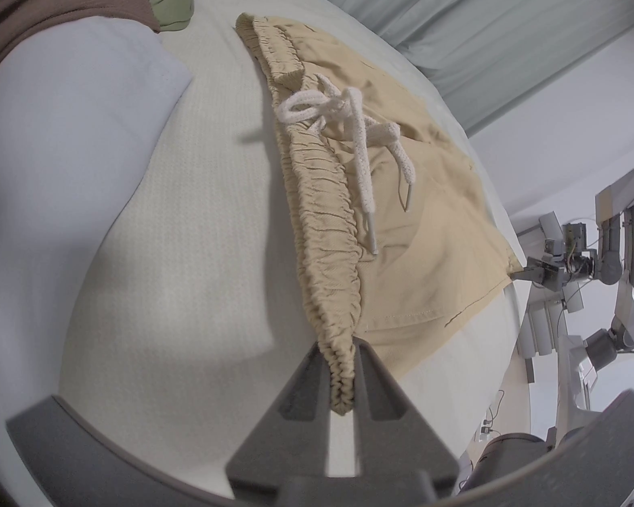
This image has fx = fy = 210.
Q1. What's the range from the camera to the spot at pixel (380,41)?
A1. 63.4 cm

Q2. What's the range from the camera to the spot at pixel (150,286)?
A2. 6.9 cm

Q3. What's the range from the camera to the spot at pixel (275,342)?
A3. 8.7 cm

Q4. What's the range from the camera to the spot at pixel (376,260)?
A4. 11.3 cm

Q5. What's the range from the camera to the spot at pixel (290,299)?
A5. 9.7 cm

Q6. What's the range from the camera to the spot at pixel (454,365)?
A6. 15.4 cm

